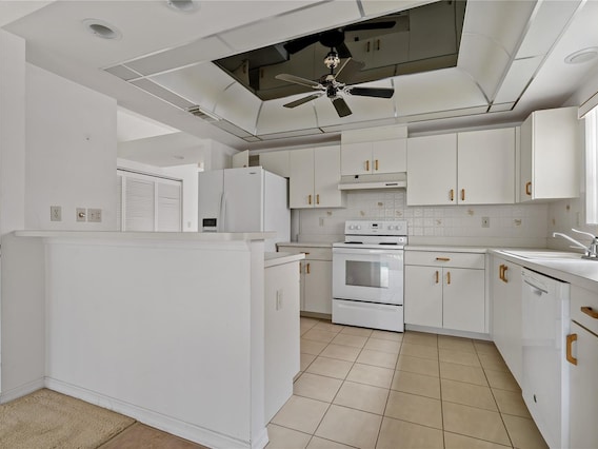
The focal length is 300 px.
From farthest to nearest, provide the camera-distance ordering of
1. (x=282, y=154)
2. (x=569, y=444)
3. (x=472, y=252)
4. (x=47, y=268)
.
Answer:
(x=282, y=154) → (x=472, y=252) → (x=47, y=268) → (x=569, y=444)

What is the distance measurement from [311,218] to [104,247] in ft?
9.07

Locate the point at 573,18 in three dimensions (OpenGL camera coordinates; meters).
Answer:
(1.45, 1.09, -1.58)

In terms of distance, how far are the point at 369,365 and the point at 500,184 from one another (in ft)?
7.38

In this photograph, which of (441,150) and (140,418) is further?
(441,150)

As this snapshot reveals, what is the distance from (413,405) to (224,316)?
51.7 inches

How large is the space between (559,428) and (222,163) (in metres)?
4.01

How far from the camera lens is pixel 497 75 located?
2410 millimetres

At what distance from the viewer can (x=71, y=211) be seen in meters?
2.41

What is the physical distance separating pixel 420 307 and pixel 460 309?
366mm

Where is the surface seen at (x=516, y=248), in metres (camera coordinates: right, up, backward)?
(2.25, -0.25, -3.08)

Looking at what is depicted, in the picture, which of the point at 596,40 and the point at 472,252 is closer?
the point at 596,40

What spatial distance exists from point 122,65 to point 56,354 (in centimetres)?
209

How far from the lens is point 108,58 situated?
216 cm

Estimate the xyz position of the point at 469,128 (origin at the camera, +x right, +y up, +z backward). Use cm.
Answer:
(198, 112, -347)

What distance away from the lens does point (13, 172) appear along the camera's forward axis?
1.93m

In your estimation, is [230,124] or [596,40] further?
[230,124]

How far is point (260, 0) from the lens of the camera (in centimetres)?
160

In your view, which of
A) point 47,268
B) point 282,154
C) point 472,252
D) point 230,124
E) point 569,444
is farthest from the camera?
point 282,154

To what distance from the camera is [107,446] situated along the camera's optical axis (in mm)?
1495

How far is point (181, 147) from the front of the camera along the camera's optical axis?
444 centimetres

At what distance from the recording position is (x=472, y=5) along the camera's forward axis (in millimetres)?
1906

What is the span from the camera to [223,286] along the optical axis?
1457 mm
